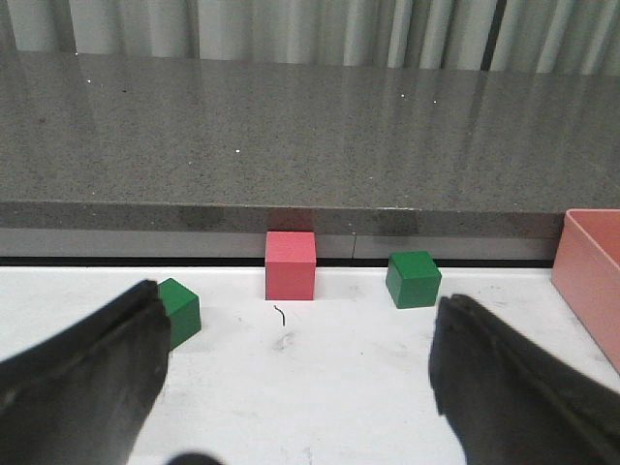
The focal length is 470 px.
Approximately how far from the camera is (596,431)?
65mm

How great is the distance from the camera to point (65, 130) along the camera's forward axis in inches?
28.73

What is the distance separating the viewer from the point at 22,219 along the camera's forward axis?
578 mm

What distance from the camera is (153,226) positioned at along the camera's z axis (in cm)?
59.2

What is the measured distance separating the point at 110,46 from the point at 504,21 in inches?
35.43

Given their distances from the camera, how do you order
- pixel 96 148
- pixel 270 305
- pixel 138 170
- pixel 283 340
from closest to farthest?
pixel 283 340 < pixel 270 305 < pixel 138 170 < pixel 96 148

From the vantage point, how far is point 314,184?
633 millimetres

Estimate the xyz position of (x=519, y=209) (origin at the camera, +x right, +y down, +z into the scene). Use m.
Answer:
(0.264, -0.002, 0.603)

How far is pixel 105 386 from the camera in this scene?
0.277 feet

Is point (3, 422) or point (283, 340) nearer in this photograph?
point (3, 422)

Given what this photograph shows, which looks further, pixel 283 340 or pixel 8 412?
pixel 283 340

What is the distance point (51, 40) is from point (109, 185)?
668mm

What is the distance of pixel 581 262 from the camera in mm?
559

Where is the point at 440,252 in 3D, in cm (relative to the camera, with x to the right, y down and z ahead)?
(17.4, 5.6, 64.1)

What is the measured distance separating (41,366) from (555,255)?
0.69 meters

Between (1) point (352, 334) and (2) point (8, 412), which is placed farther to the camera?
(1) point (352, 334)

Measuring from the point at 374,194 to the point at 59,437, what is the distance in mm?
562

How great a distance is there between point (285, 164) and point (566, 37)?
0.87m

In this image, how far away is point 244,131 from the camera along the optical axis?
0.77 metres

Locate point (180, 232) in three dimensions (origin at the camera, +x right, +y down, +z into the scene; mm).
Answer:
(-164, 27, 601)

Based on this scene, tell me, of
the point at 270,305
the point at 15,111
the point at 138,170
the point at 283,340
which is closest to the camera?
the point at 283,340

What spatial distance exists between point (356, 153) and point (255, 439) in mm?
429

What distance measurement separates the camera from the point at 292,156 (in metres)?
0.70
